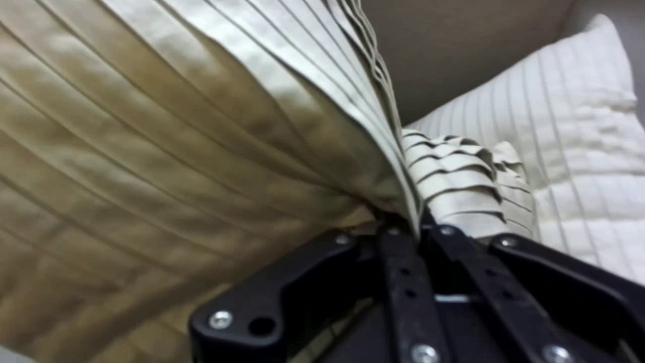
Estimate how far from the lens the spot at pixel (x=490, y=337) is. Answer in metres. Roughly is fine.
About 0.08 m.

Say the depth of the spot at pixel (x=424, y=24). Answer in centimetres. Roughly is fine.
Somewhere near 37 cm.

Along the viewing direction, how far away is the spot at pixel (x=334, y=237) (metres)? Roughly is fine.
Around 0.12 m.

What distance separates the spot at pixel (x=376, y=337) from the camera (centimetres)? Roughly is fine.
Approximately 8 cm.

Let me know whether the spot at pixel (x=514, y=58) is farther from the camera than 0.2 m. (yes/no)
yes

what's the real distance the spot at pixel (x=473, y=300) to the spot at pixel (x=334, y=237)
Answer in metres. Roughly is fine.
Best guess: 0.05 m.

